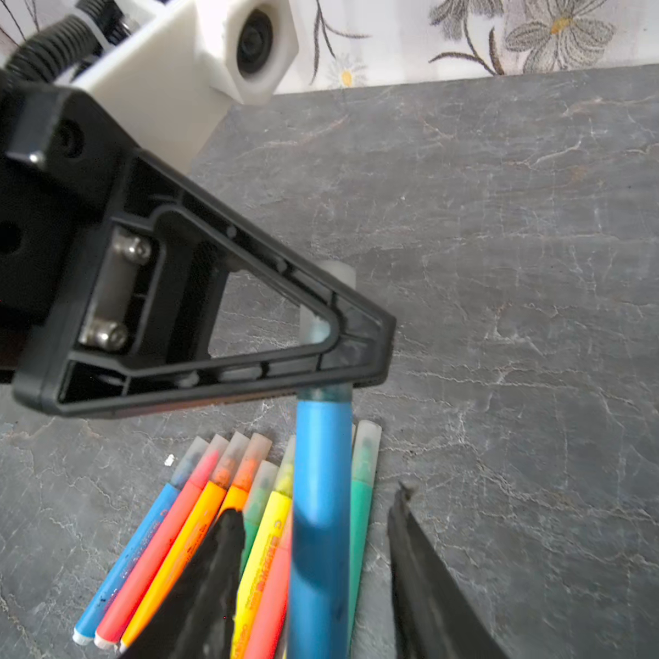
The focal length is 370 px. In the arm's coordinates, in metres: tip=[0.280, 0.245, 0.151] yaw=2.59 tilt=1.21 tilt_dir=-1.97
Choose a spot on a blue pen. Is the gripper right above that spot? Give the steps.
Blue pen: at (320, 514)
Going straight down, the gripper lands at: (306, 529)
Error right in the image: about 0.009 m
Error up in the image: about -0.001 m
Image right, in the arm's axes = (cos(yaw), sin(yaw)) = (cos(2.59), sin(2.59)) = (-0.852, 0.524)
Image up, in the arm's axes = (-sin(yaw), cos(yaw)) = (-0.524, -0.852)
Move = error right * image right + error up * image up = 0.009 * (-0.852, 0.524) + (-0.001) * (-0.524, -0.852) = (-0.007, 0.006) m
New position = tip + move = (0.280, 0.245) + (-0.007, 0.006) = (0.273, 0.251) m
Distance to move = sqrt((-0.007)^2 + 0.006^2) = 0.009 m
Lined up (within 0.02 m)? 0.009 < 0.02, so yes
